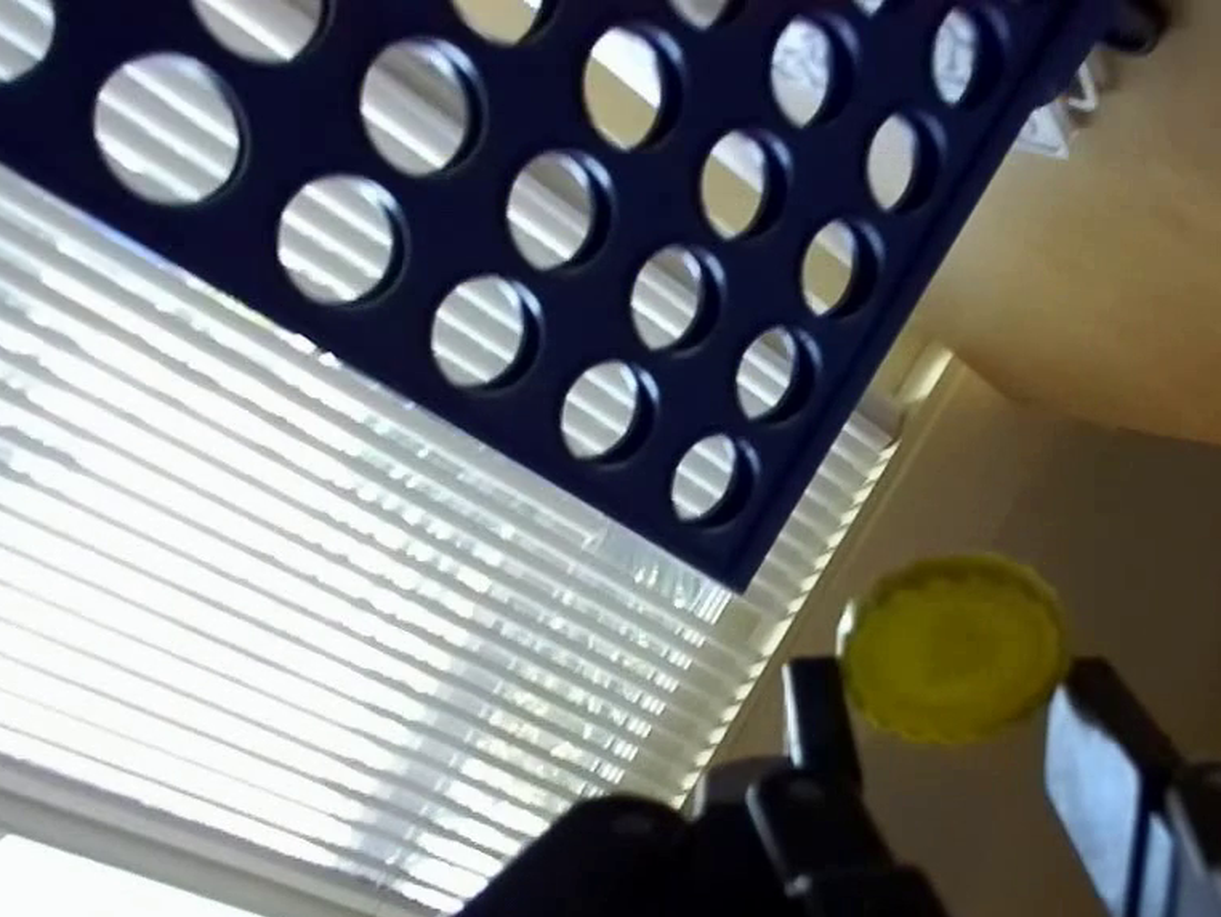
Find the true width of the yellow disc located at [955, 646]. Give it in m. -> Approximately 0.030 m.
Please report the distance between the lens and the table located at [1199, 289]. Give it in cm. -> It's about 59.4 cm away.
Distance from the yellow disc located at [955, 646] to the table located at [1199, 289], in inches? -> Around 20.0 in.
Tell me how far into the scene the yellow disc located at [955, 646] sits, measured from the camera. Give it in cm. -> Around 15.4 cm.
